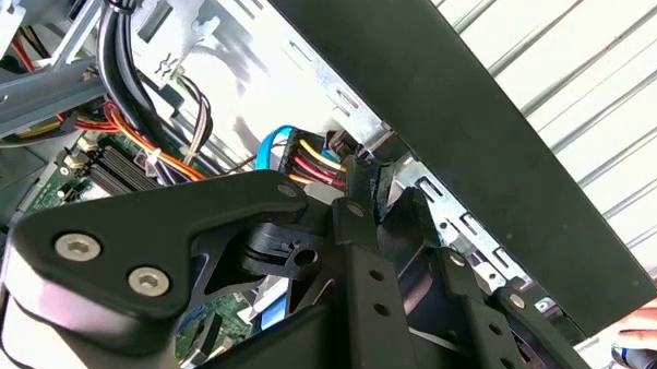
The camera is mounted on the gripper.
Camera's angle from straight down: 24°
